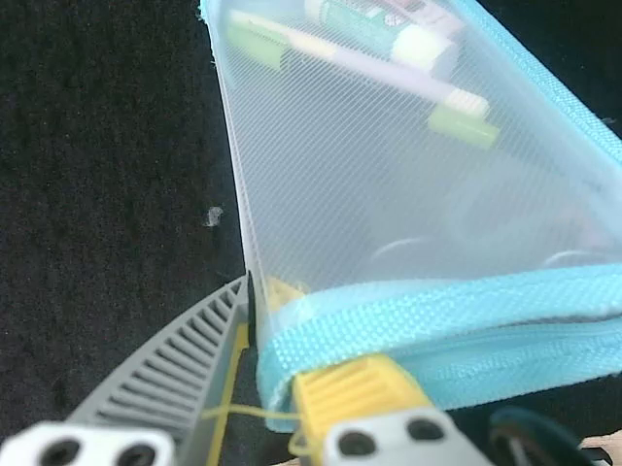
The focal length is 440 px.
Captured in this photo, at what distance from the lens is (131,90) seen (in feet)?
0.905

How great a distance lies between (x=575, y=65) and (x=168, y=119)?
0.247 m

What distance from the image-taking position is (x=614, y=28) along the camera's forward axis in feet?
0.848

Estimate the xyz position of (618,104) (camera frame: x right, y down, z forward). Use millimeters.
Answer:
(182, -79, 258)

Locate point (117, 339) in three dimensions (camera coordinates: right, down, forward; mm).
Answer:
(-122, 64, 279)

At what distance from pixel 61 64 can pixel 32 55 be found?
2.1 centimetres

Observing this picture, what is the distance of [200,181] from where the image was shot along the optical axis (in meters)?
0.273

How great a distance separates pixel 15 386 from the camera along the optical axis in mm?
283

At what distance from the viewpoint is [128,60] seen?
0.905ft

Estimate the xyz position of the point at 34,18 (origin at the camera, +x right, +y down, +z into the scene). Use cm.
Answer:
(-17.7, -14.1, 28.1)

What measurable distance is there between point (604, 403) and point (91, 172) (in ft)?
1.119

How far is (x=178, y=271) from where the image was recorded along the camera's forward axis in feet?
0.903

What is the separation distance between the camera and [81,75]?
27.8cm

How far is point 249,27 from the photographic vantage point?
0.268 meters

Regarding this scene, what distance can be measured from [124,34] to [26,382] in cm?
23.0

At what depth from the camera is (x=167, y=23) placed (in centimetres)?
27.4

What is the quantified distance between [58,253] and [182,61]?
0.145m

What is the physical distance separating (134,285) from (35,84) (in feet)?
0.470
